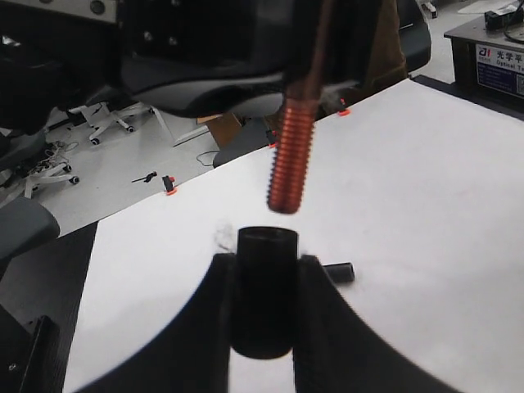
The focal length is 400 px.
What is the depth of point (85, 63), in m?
0.13
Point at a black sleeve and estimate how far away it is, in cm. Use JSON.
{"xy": [266, 307], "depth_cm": 10.9}
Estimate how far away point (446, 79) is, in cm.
68.5
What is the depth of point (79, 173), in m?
3.19
